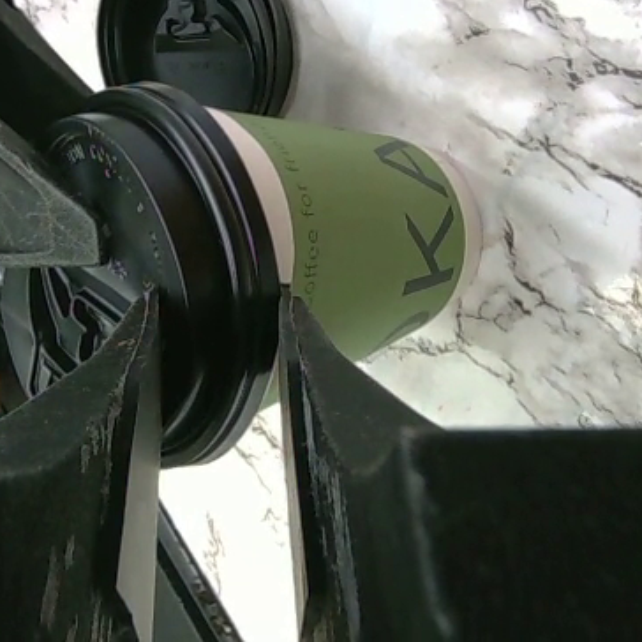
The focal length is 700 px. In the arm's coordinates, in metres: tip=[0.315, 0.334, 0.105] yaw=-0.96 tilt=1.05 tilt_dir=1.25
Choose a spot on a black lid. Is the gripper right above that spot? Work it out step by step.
Black lid: pixel (194, 20)
Where the gripper would land: (452, 264)
Gap right in the picture ~ -0.115 m
Gap up in the picture ~ 0.088 m
Picture right, in the arm's axes = (cos(yaw), sin(yaw)) = (cos(-0.96), sin(-0.96)) = (0.574, -0.819)
Picture up, in the arm's axes = (-sin(yaw), cos(yaw)) = (0.819, 0.574)
Move = gap right * picture right + gap up * picture up = -0.115 * (0.574, -0.819) + 0.088 * (0.819, 0.574) = (0.006, 0.145) m
Target = tip + move = (0.315, 0.334) + (0.006, 0.145) = (0.321, 0.479) m
Distance to move = sqrt(0.006**2 + 0.145**2) = 0.145 m
Lined up (within 0.02 m)? 0.145 >= 0.02, so no
